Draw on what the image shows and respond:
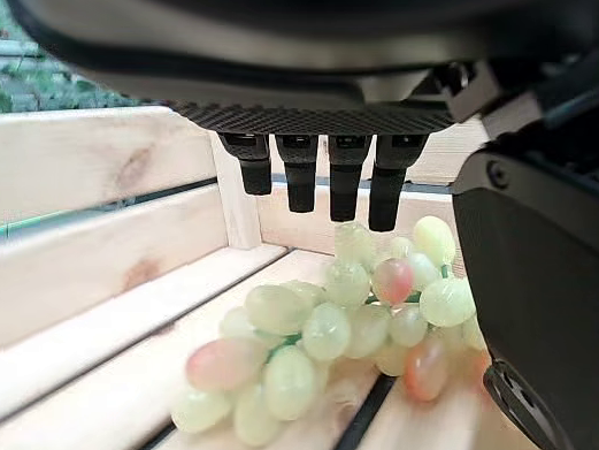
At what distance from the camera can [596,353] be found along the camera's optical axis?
5.9cm

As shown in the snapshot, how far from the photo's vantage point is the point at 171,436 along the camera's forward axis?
0.507 ft

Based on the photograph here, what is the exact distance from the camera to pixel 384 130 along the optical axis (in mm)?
79

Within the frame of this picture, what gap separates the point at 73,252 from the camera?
25.0 cm

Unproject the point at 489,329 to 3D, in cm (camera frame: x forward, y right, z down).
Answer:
(8.8, 4.9, 2.7)

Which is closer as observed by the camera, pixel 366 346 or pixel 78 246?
pixel 366 346

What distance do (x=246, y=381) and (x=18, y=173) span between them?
19.8 cm

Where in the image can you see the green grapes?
[321,336]

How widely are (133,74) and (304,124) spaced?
36 millimetres

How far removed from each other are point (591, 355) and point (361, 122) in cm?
6.3

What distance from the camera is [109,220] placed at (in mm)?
269

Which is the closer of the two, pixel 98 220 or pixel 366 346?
pixel 366 346

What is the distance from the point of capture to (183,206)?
1.030 feet

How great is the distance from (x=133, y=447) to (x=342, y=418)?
9.3cm

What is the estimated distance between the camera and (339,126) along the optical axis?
0.080 metres

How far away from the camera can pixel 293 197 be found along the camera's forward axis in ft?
0.501

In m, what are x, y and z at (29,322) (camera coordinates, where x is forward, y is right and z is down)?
(0.231, -0.174, 0.063)
